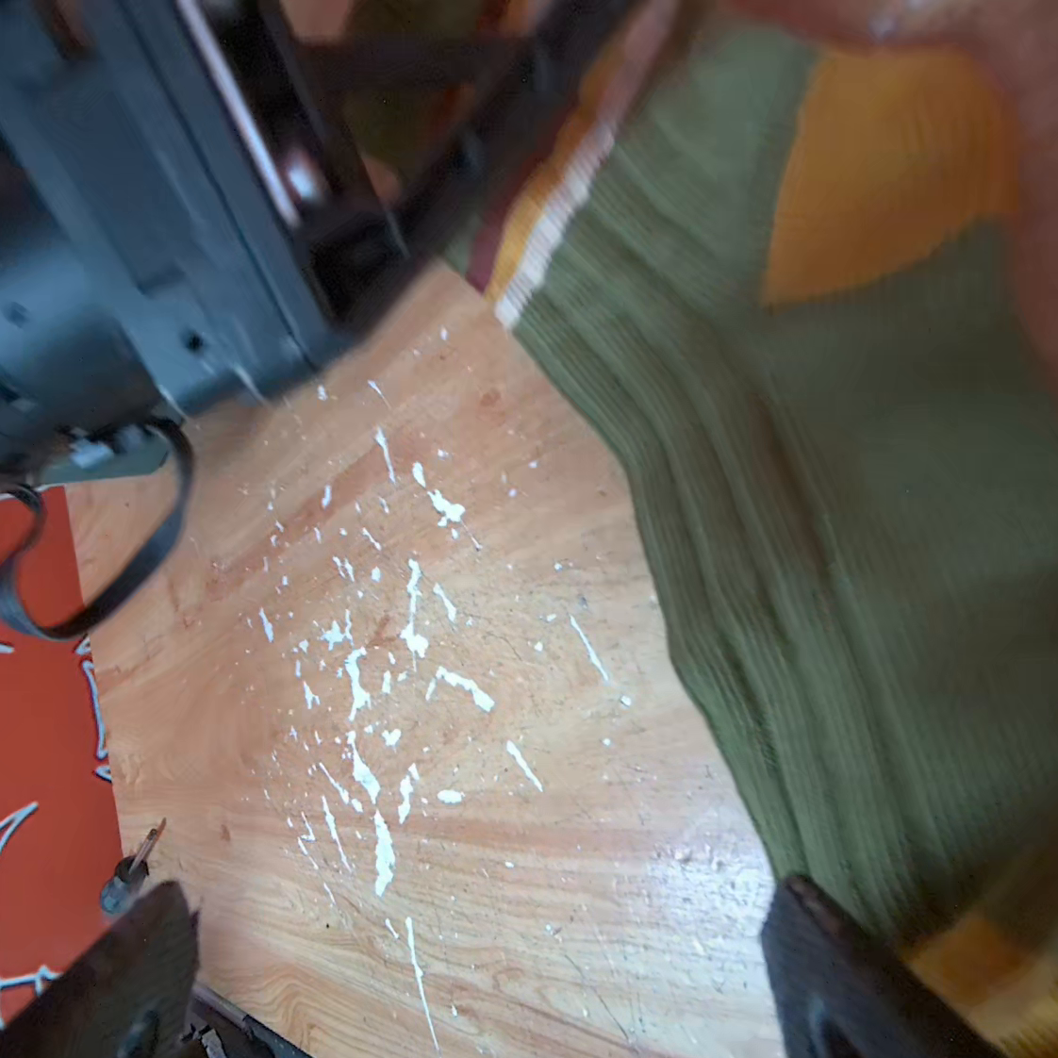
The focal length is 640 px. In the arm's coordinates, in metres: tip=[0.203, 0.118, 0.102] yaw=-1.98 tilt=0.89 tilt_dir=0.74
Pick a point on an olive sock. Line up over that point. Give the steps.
Olive sock: at (923, 587)
Spot straight below the gripper: (729, 747)
Error right in the image: about 0.034 m
Error up in the image: about 0.040 m
Image right, in the arm's axes = (cos(yaw), sin(yaw)) = (cos(-1.98), sin(-1.98)) = (-0.398, -0.917)
Image up, in the arm's axes = (-sin(yaw), cos(yaw)) = (0.917, -0.398)
Move = error right * image right + error up * image up = 0.034 * (-0.398, -0.917) + 0.040 * (0.917, -0.398) = (0.023, -0.047) m
Target = tip + move = (0.203, 0.118) + (0.023, -0.047) = (0.226, 0.071) m
Distance to move = sqrt(0.023^2 + (-0.047)^2) = 0.052 m
Lined up before the move (within 0.02 m)? 0.052 >= 0.02, so no
